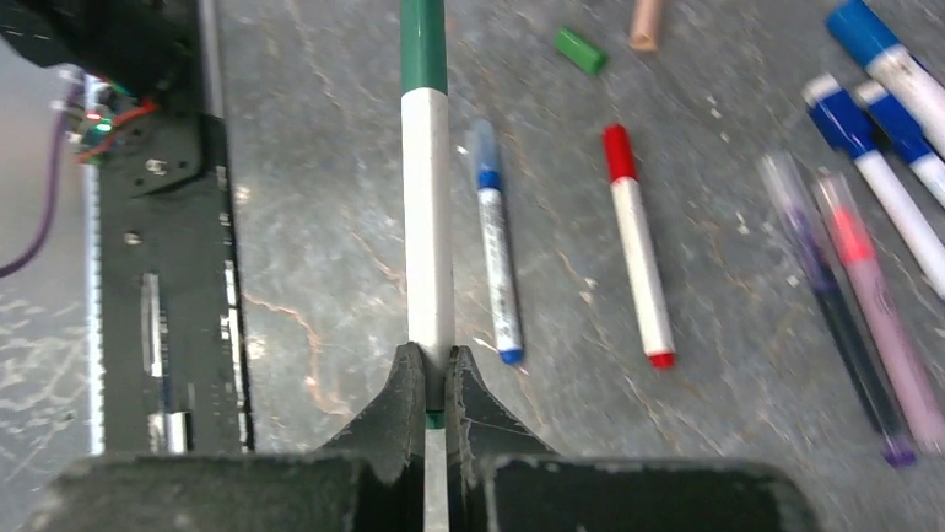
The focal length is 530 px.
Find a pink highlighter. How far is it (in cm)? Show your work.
Position in the image: (847, 230)
Endpoints: (825, 174), (938, 452)
Size in pixels = √((938 − 825)² + (452 − 174)²) = 300 px
Real size ≈ 12.2 cm
Depth = focal length × real size ÷ size in pixels = 530 × 12.2 ÷ 300 = 21.6 cm
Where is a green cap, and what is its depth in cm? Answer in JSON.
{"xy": [576, 48], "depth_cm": 28.3}
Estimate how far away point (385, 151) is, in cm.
32.2
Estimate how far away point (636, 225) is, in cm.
25.7
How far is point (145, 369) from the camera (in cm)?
35.4
